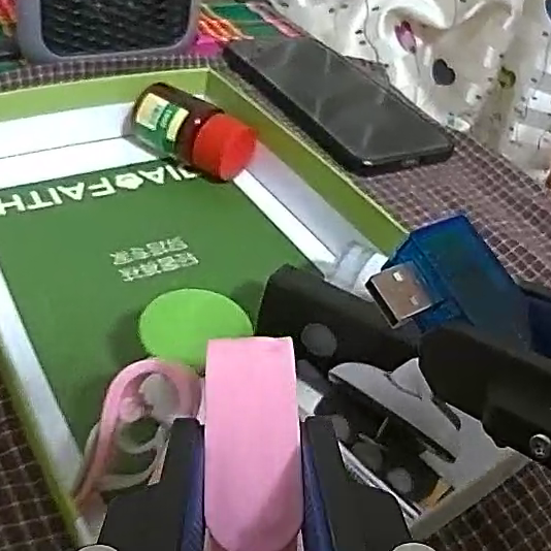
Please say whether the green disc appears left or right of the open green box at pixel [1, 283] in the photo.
Right

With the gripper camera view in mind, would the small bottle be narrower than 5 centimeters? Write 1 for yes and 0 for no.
1

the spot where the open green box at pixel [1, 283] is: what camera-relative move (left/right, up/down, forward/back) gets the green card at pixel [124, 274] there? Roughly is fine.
Left by 4 centimeters, down by 0 centimeters, back by 1 centimeter

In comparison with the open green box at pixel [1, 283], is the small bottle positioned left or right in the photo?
Right

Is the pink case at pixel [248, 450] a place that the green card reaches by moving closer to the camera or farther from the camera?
Closer

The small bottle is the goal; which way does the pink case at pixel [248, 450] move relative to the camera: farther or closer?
Farther

